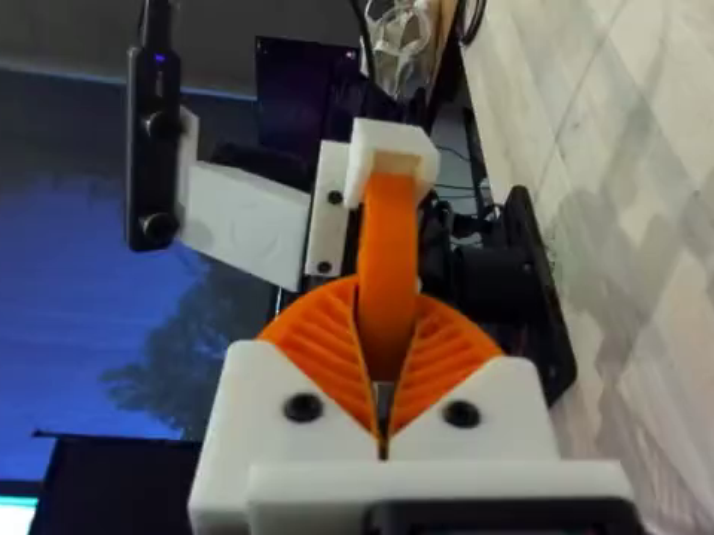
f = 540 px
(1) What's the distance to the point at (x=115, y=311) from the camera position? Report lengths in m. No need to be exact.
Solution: The depth is 2.41 meters.
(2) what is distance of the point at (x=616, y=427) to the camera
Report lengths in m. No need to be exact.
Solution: The camera is 0.32 meters from the point at (x=616, y=427).
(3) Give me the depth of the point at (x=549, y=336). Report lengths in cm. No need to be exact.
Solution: 40 centimeters or so.
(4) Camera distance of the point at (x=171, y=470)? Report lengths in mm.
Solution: Somewhere near 1697 millimeters.
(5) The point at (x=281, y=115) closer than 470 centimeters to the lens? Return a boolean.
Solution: true
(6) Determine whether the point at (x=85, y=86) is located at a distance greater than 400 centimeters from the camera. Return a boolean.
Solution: false
